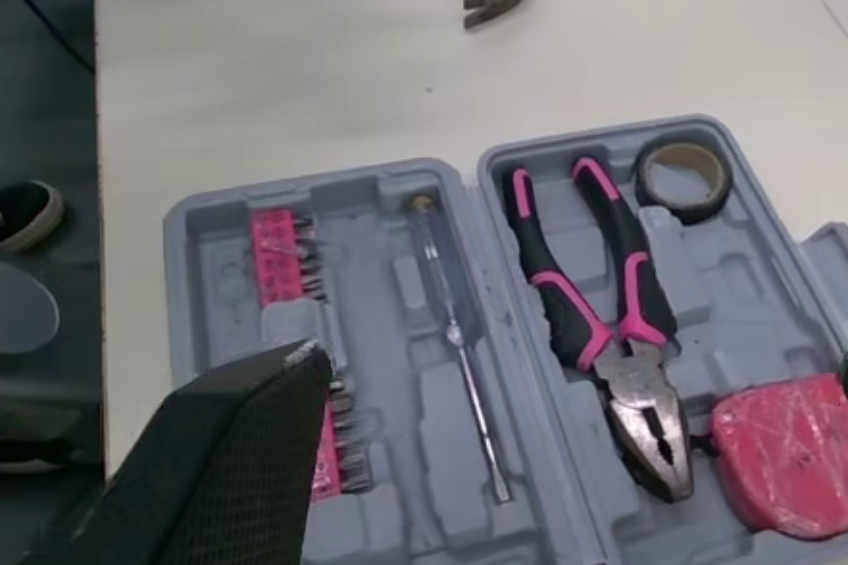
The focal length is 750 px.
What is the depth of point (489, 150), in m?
0.33
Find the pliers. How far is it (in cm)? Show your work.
Pixel: (623, 360)
Opposite edges: (554, 350), (669, 309)
Apparent size = √((669 - 554)² + (350 - 309)²) = 122 px
Actual size ≈ 5.0 cm
Distance = focal length × actual size / apparent size = 750 × 5.0 / 122 = 30.7 cm
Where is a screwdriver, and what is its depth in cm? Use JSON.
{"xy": [431, 239], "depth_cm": 31.6}
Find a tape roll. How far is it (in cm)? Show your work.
Pixel: (679, 156)
Opposite edges: (640, 161), (724, 199)
Apparent size = √((724 - 640)² + (199 - 161)²) = 92 px
Actual size ≈ 4.1 cm
Distance = focal length × actual size / apparent size = 750 × 4.1 / 92 = 33.4 cm
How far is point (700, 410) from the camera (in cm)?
29.0
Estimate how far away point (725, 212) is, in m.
0.34
